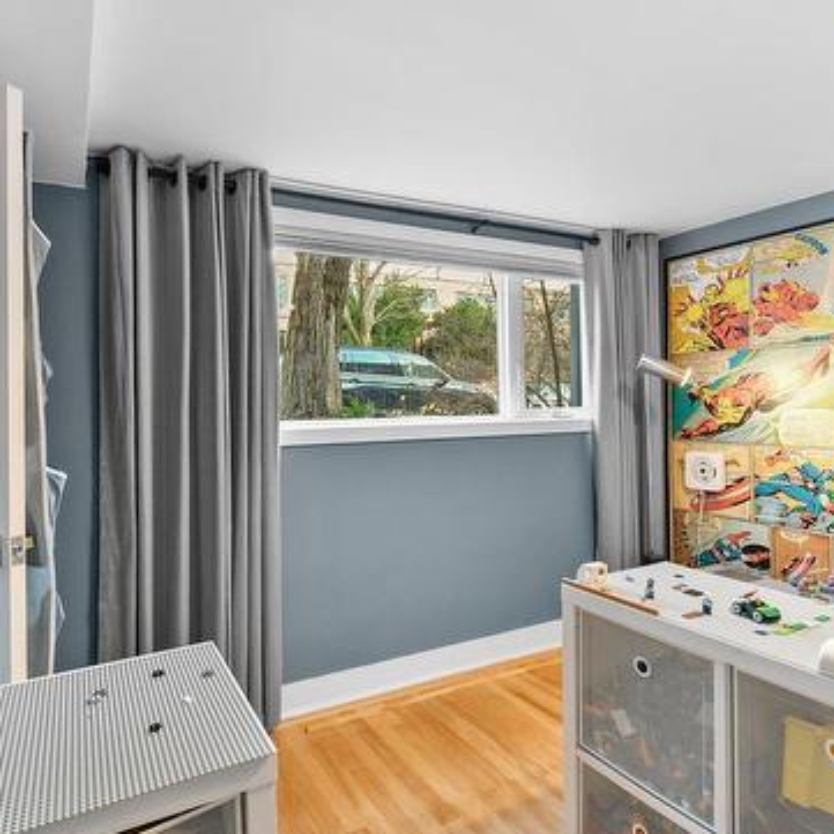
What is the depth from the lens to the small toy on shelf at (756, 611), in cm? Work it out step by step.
Edges: (733, 600), (781, 618)
Actual size across the view ≈ 10.0 cm
Size in pixels = √((781 − 733)² + (618 − 600)²) = 51 px
Focal length ≈ 600 px
Depth = focal length × actual size ÷ size in pixels = 600 × 10.0 ÷ 51 = 117.6 cm
